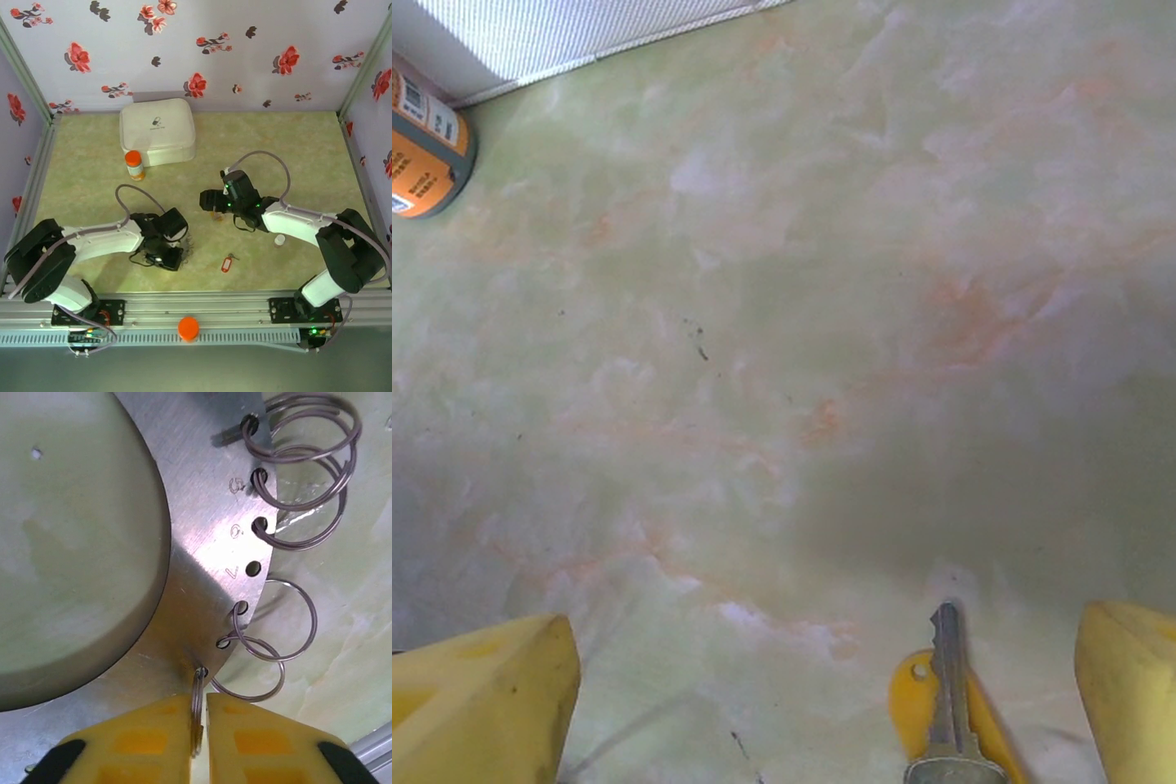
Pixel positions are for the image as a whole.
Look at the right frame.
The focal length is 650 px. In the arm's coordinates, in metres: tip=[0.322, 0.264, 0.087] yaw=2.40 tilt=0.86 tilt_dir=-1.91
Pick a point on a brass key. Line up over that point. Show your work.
Brass key: pixel (942, 693)
Spot straight below the gripper: (950, 625)
Gap right in the image ~ -0.003 m
Gap up in the image ~ -0.015 m
Image right, in the arm's axes = (cos(yaw), sin(yaw)) = (cos(2.40), sin(2.40)) = (-0.737, 0.675)
Image up, in the arm's axes = (-sin(yaw), cos(yaw)) = (-0.675, -0.737)
Move = gap right * image right + gap up * image up = -0.003 * (-0.737, 0.675) + (-0.015) * (-0.675, -0.737) = (0.012, 0.009) m
New position = tip + move = (0.322, 0.264) + (0.012, 0.009) = (0.334, 0.273) m
Length of the move = sqrt(0.012**2 + 0.009**2) = 0.015 m
Lined up already (within 0.02 m)? 0.015 < 0.02, so yes
